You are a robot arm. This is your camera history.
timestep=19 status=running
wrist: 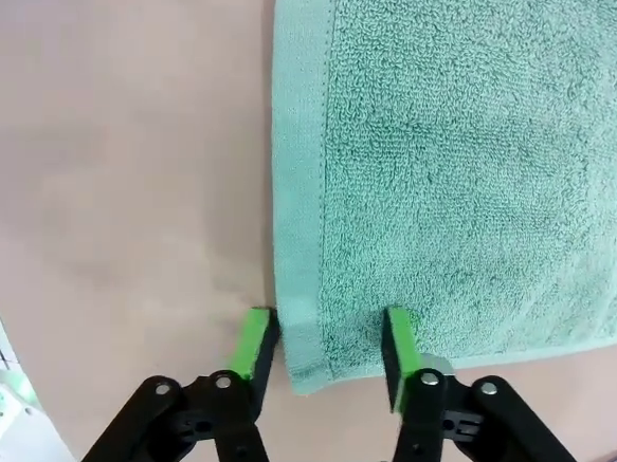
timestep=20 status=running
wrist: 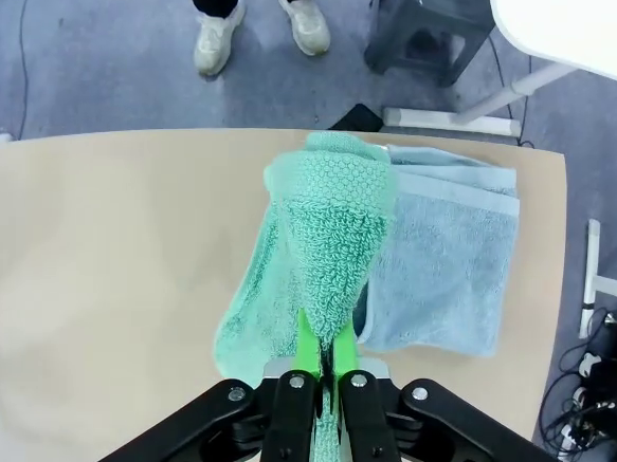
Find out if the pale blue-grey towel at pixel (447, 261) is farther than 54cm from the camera no
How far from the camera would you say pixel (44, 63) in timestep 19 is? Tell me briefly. Around 10.6cm.
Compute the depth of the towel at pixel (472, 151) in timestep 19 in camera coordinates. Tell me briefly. It's roughly 12.7cm from the lens.
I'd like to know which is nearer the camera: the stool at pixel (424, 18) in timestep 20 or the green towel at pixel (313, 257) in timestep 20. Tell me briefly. It looks like the green towel is nearer.
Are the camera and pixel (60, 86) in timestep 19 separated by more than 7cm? yes
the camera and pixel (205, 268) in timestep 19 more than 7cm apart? yes
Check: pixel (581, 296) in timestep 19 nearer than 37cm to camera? yes
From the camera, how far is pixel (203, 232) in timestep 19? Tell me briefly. 13.4cm or so.
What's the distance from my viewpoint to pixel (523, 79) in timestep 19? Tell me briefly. Roughly 11.6cm.
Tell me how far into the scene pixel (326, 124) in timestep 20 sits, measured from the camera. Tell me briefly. The camera is 124.5cm from pixel (326, 124) in timestep 20.
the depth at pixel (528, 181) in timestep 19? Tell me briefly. Looks like 13.2cm.
